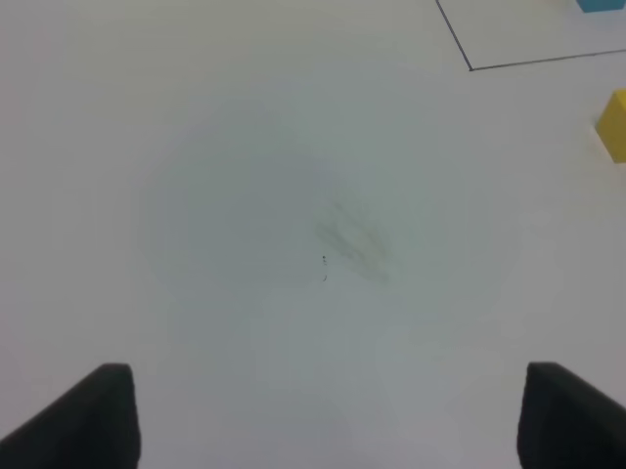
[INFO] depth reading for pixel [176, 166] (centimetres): 43.9
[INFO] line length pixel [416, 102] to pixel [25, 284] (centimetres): 31.0
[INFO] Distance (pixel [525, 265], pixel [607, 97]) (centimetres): 18.2
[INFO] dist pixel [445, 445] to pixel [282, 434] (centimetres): 8.9
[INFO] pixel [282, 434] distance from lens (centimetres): 32.8
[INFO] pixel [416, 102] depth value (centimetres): 47.0
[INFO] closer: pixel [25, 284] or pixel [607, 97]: pixel [25, 284]
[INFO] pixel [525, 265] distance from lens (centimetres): 38.5
